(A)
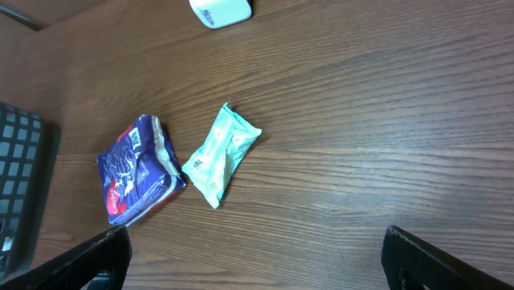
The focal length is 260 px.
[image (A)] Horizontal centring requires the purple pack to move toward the right.
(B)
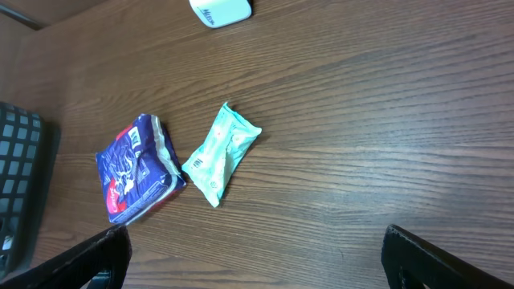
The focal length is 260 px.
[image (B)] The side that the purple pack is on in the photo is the left.
